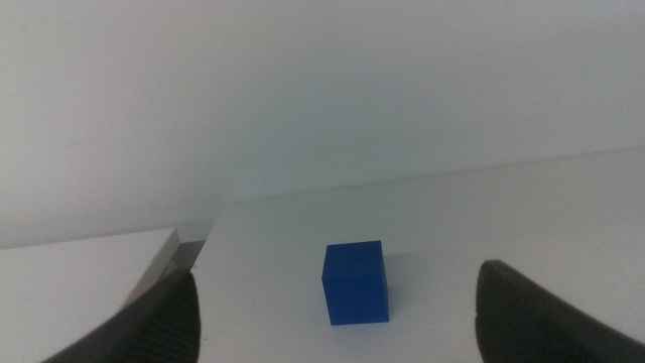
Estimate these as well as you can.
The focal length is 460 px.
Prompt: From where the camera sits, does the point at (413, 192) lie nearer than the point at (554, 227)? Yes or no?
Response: no

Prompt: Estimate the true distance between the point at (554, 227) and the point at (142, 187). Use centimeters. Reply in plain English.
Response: About 53.6 cm apart.

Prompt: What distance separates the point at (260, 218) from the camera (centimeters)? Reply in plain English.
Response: Maybe 60.8 cm.

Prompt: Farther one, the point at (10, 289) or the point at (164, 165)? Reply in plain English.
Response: Farther: the point at (164, 165)

